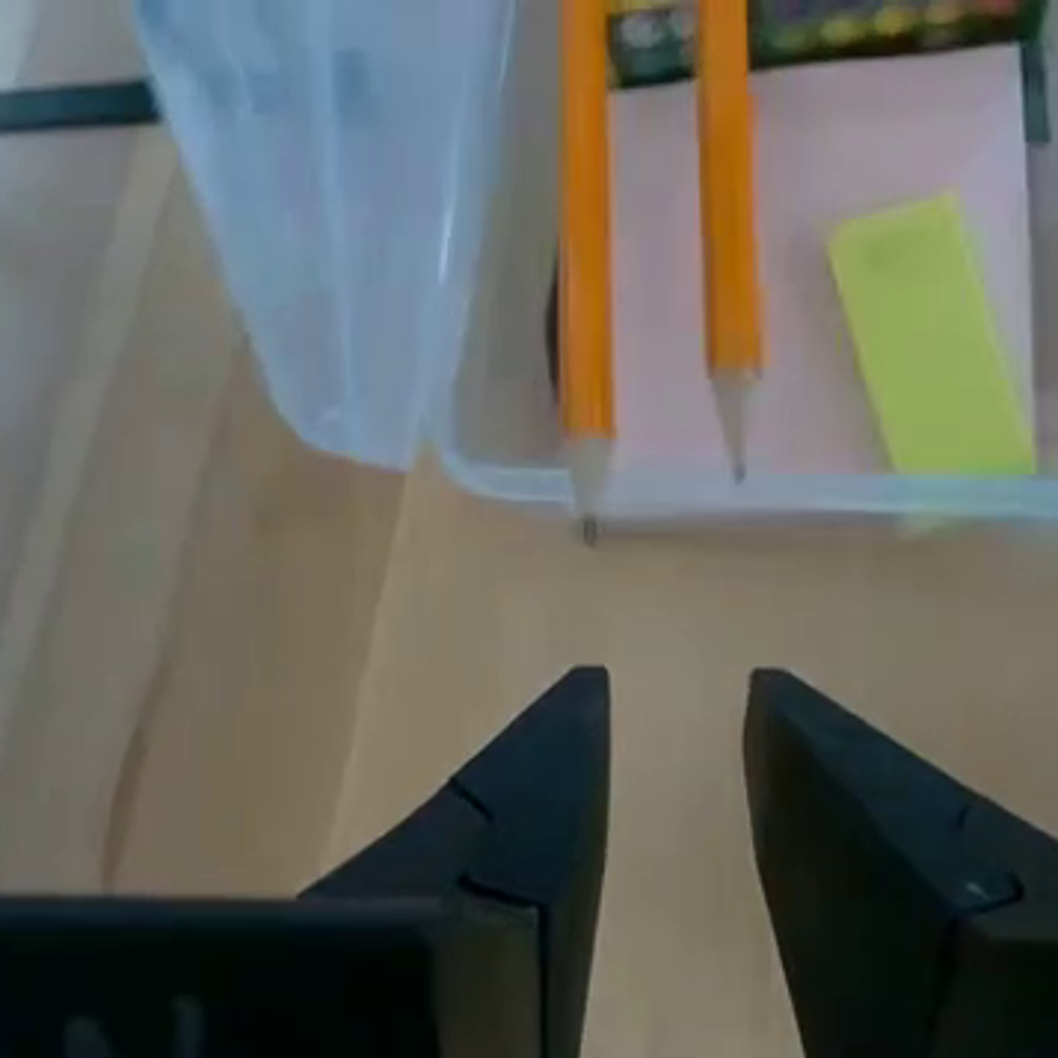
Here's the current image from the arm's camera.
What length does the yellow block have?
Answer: 5 centimetres
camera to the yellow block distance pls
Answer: 15 centimetres
